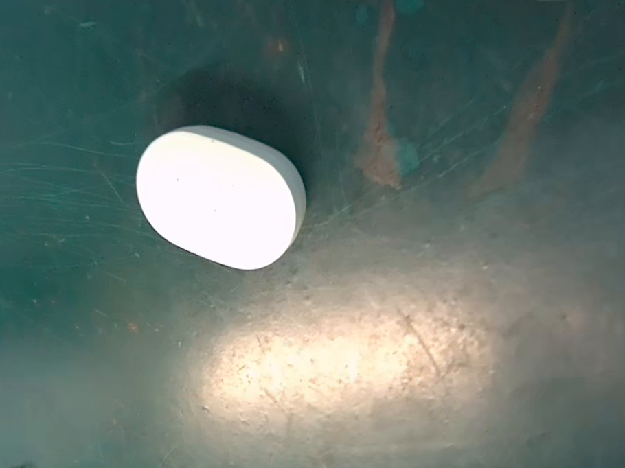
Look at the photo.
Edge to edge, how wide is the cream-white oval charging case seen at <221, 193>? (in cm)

Just about 4.3 centimeters.

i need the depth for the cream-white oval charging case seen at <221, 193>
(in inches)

6.1 inches.

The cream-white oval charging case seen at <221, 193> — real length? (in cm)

Probably 6.0 centimeters.

